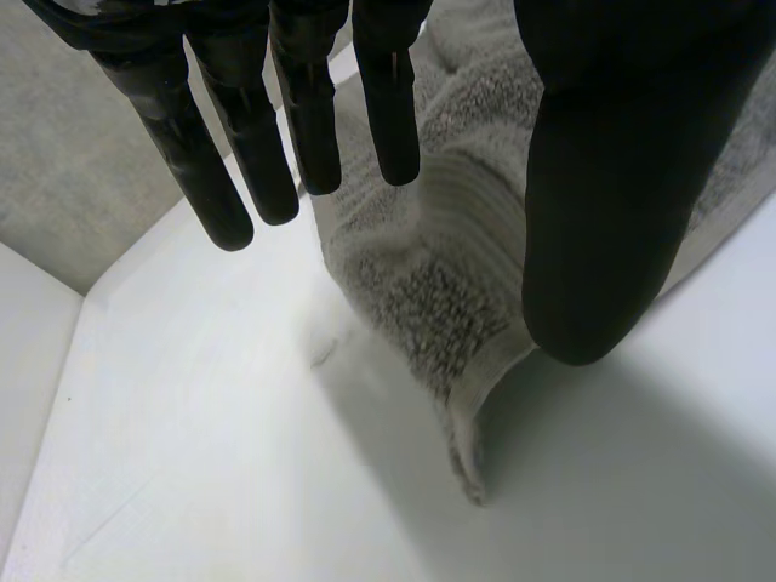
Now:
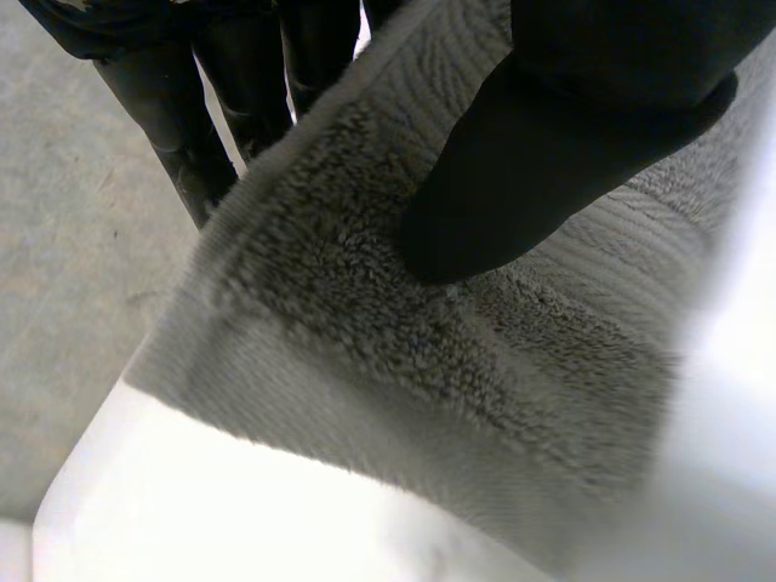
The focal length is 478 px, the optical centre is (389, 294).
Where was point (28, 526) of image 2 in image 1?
[81, 297]
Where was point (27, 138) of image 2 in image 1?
out of view
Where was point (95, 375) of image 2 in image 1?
[159, 193]
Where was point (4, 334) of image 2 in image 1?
[96, 131]
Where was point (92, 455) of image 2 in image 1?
[140, 255]
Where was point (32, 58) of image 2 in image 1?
out of view
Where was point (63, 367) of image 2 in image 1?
[136, 177]
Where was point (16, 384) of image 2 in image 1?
[96, 179]
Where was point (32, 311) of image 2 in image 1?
[122, 119]
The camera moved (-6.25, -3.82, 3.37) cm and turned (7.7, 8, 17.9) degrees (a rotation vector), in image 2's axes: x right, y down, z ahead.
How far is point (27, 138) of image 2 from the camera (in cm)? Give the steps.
In image 1: out of view, so can't triangulate
Estimated depth ≈ 54.1 cm
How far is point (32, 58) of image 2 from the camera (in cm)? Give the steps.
In image 1: out of view, so can't triangulate
Estimated depth ≈ 53.6 cm
